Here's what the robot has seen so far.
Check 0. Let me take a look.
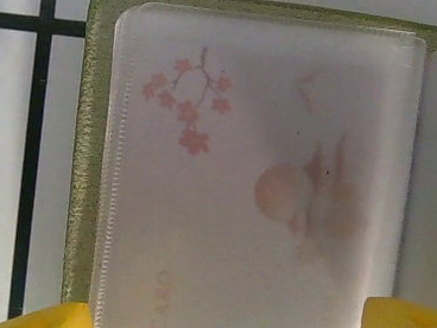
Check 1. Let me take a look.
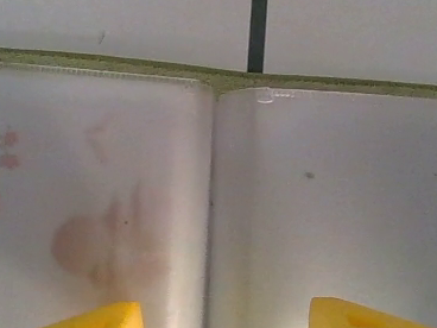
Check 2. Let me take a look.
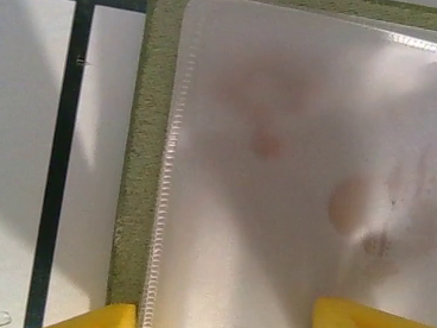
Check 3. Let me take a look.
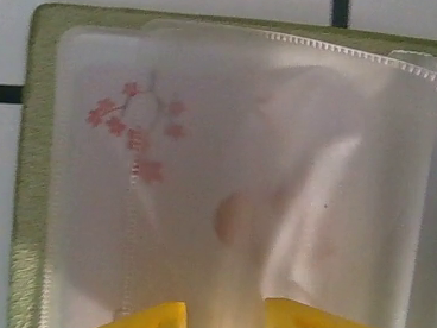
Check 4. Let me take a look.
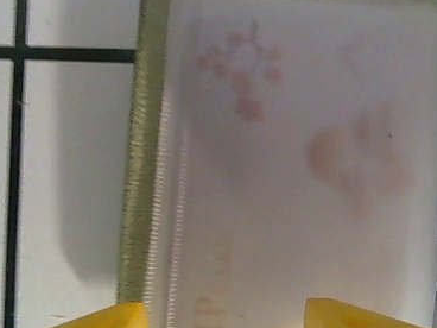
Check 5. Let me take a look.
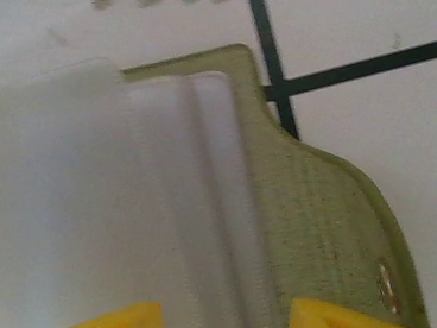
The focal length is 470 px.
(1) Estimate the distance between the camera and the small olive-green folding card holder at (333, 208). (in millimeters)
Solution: 108 mm.
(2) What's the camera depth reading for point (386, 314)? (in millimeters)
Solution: 108 mm.
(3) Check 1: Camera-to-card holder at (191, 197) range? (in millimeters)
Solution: 104 mm.
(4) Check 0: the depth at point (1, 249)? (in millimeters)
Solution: 119 mm.
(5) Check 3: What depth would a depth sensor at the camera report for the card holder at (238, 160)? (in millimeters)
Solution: 93 mm.
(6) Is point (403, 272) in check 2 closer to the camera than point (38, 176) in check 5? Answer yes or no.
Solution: Yes.
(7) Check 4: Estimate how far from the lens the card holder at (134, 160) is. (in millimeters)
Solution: 120 mm.
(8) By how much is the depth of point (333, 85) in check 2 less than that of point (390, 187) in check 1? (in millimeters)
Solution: 21 mm.
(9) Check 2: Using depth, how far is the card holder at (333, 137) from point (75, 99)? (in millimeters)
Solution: 52 mm.
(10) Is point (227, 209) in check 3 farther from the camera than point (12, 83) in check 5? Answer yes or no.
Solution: No.
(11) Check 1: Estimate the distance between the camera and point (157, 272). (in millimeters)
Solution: 102 mm.
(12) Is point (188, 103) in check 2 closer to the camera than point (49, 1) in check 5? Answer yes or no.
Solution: Yes.
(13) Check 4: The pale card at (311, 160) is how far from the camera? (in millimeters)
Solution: 111 mm.
